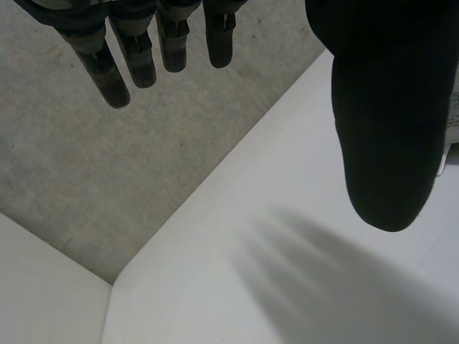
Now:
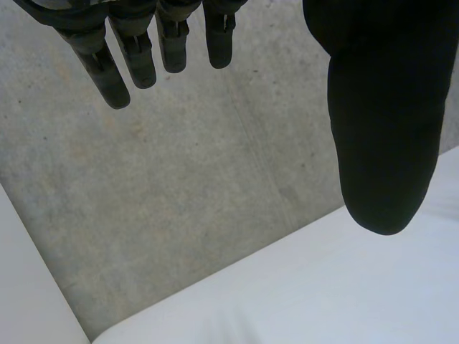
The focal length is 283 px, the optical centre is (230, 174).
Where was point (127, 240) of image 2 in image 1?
[102, 178]
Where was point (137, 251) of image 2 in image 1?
[118, 185]
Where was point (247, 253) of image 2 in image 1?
[229, 148]
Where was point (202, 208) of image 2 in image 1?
[166, 119]
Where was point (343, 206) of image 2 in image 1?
[308, 67]
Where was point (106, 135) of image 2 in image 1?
[24, 73]
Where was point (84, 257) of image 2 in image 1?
[66, 211]
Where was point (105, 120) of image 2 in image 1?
[14, 56]
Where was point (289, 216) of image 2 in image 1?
[257, 96]
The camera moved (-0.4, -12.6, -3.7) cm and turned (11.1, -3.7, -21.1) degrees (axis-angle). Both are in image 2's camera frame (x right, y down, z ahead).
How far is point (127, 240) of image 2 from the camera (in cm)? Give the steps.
In image 1: (102, 178)
Lens distortion: small
Corrected for the turn = (102, 178) rotated by (-11.1, 3.7, 21.1) degrees = (119, 189)
Shift in y = 189 - 240 = -51 px
Pixels from centre = 189 - 174 = 15 px
Depth = (focal length * move down - pixels from centre * move ahead) / shift = (283 * (-12.6) - 15 * (-3.7)) / (-51) = (-3565.8 - (-55.5)) / (-51) = -3510.3 / (-51) = 68.8 cm
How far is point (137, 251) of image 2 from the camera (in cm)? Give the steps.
In image 1: (118, 185)
Lens distortion: small
Corrected for the turn = (118, 185) rotated by (-11.1, 3.7, 21.1) degrees = (131, 201)
Shift in y = 201 - 251 = -50 px
Pixels from centre = 201 - 174 = 27 px
Depth = (focal length * move down - pixels from centre * move ahead) / shift = (283 * (-12.6) - 27 * (-3.7)) / (-50) = (-3565.8 - (-99.9)) / (-50) = -3465.9 / (-50) = 69.3 cm
